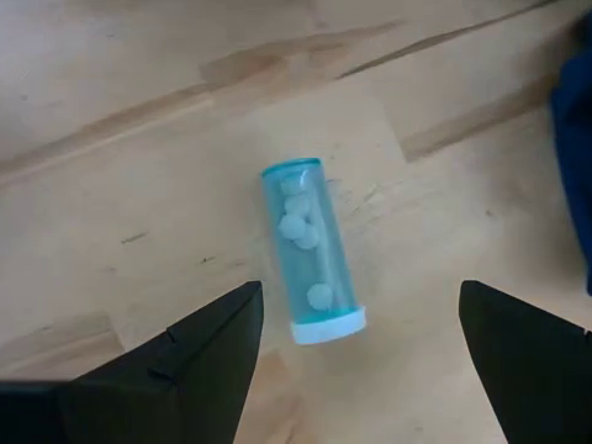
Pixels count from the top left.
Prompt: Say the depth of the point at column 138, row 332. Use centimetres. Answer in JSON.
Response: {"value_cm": 14.6}

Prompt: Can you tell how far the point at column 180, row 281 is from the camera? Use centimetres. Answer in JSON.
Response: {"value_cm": 14.9}

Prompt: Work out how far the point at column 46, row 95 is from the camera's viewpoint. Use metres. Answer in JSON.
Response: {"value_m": 0.147}

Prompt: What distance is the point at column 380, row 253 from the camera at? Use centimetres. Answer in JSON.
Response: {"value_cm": 16.1}

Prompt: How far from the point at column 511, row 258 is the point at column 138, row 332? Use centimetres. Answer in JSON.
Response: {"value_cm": 15.5}

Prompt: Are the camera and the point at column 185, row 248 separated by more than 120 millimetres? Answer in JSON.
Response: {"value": true}

